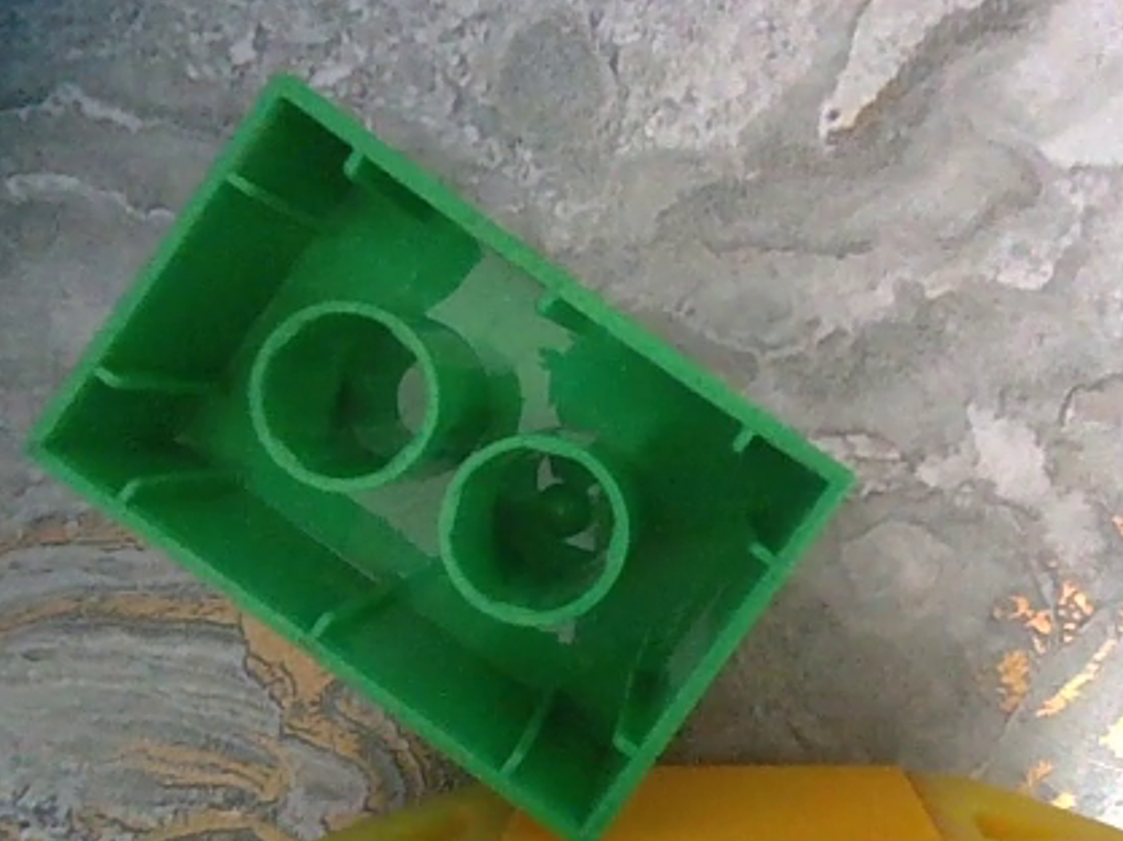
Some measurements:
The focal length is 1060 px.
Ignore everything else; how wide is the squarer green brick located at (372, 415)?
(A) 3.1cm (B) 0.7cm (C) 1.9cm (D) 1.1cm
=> A
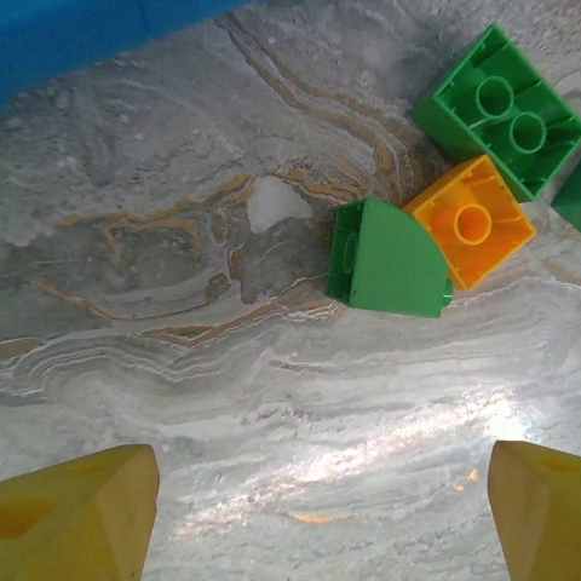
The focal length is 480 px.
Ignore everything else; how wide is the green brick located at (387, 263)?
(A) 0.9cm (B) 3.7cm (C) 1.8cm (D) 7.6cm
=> B
